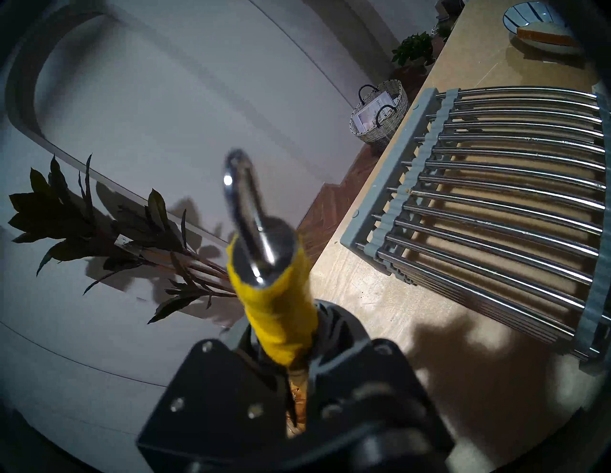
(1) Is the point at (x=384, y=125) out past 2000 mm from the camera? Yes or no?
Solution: no
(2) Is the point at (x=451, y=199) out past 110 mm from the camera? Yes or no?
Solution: yes
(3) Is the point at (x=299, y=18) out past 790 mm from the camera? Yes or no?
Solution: yes
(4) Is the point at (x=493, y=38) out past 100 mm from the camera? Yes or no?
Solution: yes
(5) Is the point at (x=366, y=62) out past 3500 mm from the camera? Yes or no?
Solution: no
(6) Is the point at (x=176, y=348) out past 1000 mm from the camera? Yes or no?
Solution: yes
